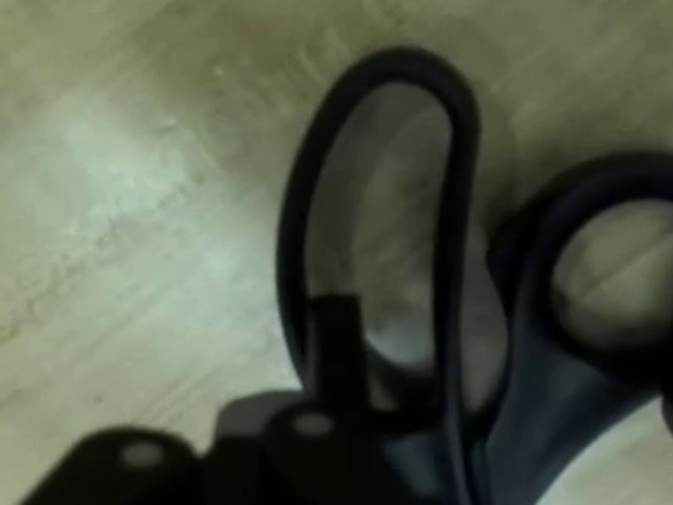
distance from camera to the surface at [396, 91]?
approximately 17.5 cm

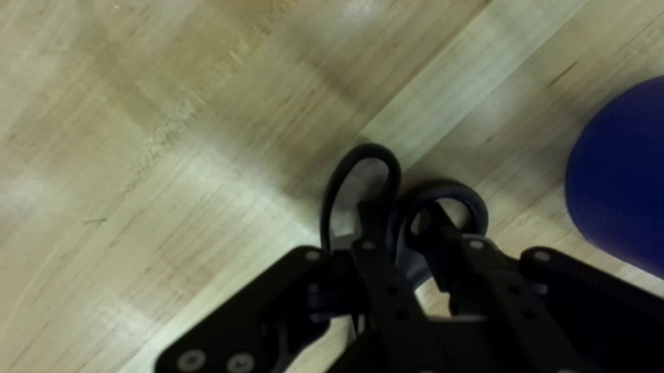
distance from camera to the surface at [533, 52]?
approximately 15.1 cm

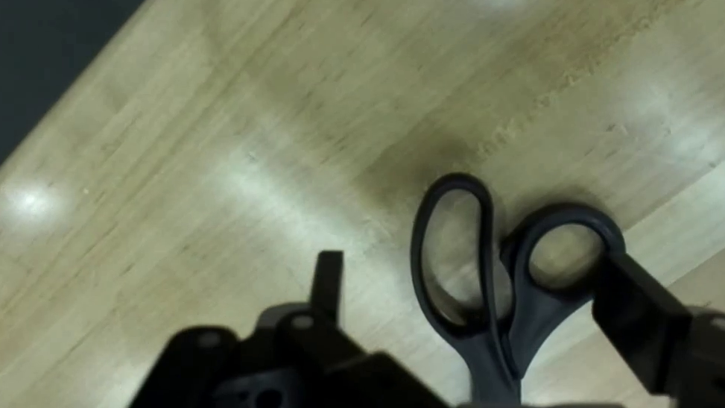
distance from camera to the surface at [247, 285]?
approximately 22.5 cm

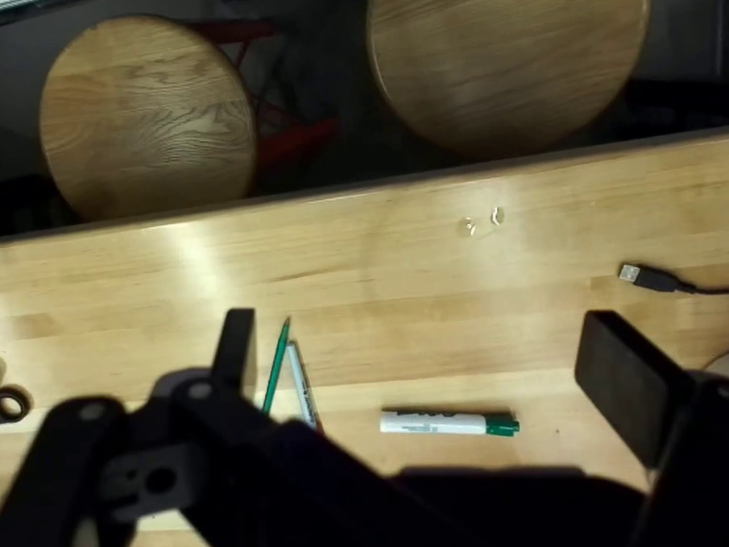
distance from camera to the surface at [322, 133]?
approximately 131.2 cm

